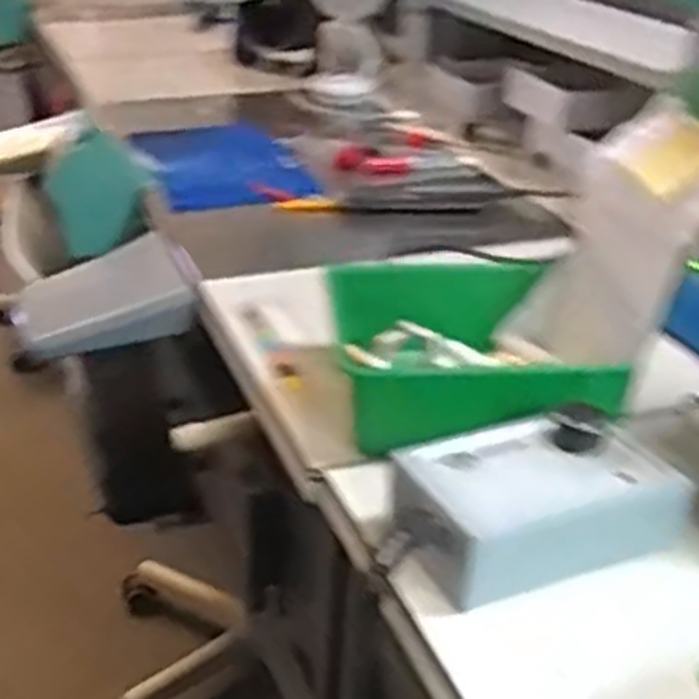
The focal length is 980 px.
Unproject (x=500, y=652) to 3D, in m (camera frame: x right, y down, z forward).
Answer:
(0.070, 0.141, 0.452)

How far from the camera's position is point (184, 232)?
963 mm

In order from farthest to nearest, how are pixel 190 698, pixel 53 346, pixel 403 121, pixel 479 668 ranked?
pixel 190 698, pixel 403 121, pixel 53 346, pixel 479 668

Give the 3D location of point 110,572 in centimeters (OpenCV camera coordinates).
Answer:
(-40.5, 37.8, 160.1)

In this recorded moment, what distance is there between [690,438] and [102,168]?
653 millimetres

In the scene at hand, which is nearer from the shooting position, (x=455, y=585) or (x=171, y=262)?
(x=455, y=585)

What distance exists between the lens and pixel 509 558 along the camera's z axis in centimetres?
47.2

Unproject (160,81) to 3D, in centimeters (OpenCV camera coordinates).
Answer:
(-29.3, -41.0, 152.7)

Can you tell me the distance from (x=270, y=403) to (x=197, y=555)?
1.014m

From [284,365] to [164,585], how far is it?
0.994m

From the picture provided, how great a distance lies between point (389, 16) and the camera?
4.863 ft

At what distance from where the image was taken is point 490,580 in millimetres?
472

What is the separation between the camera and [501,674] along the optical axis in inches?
17.35

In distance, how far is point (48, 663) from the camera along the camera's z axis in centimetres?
142.8

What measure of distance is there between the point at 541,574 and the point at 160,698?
3.336 feet

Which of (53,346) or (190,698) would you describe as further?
(190,698)

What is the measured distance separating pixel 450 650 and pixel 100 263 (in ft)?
1.897

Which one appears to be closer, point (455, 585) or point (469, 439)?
point (455, 585)

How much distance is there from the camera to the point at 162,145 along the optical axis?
1202 mm

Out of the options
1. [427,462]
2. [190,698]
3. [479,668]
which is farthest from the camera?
[190,698]

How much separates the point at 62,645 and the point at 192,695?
24.2 cm

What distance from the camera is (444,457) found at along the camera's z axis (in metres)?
0.513

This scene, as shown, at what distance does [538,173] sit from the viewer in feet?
3.616
